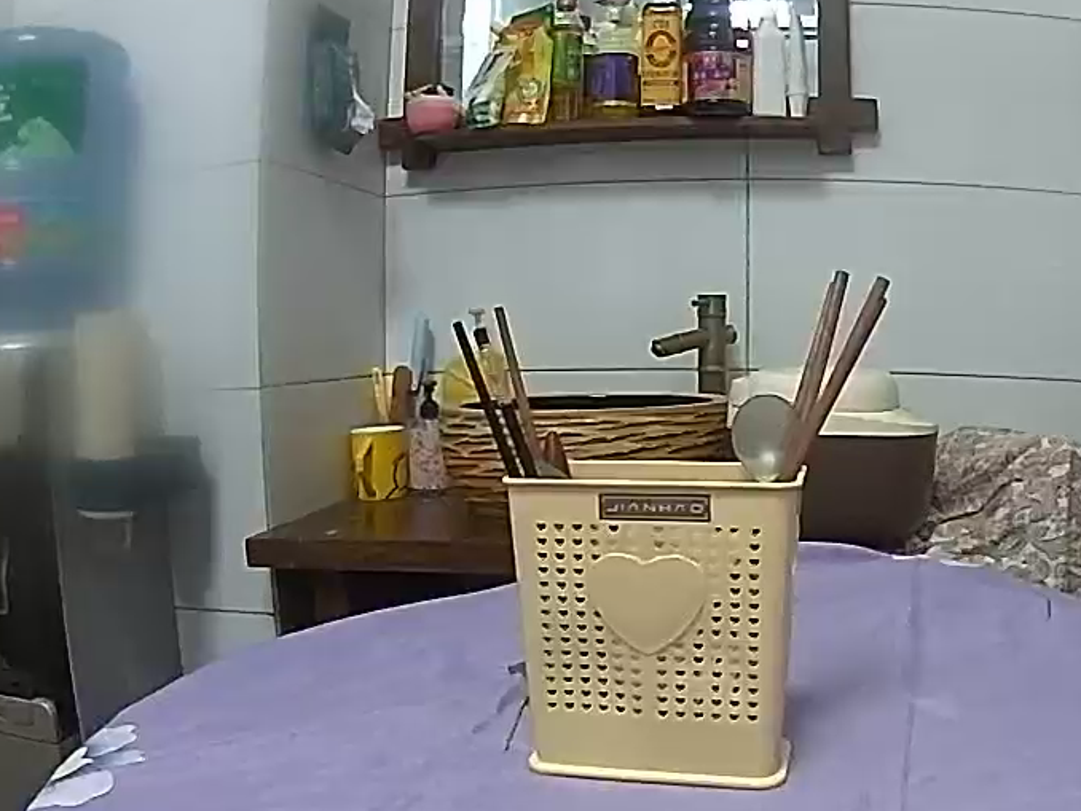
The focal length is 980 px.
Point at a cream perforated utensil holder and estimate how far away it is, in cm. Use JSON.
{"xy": [657, 571], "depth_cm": 45.9}
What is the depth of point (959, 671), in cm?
62.3
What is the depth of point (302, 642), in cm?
69.6
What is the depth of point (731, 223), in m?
1.440
